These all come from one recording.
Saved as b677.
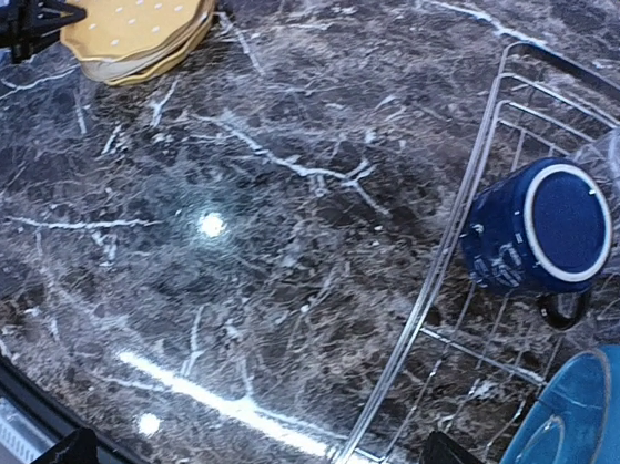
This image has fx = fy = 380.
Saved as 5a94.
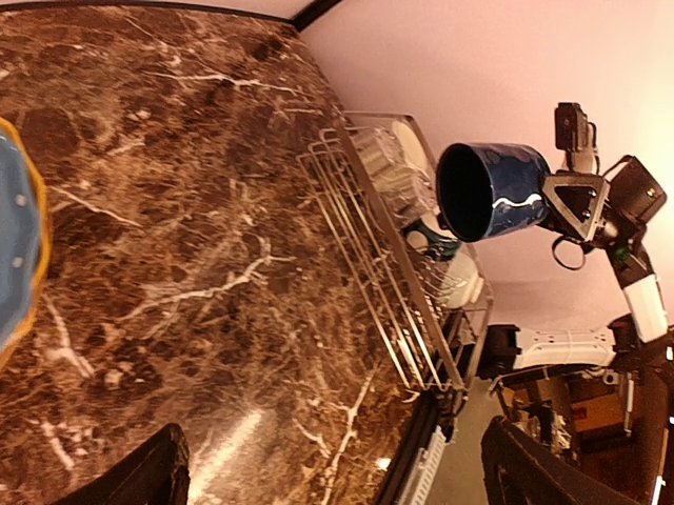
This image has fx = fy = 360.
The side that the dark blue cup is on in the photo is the right.
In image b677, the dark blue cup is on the right.
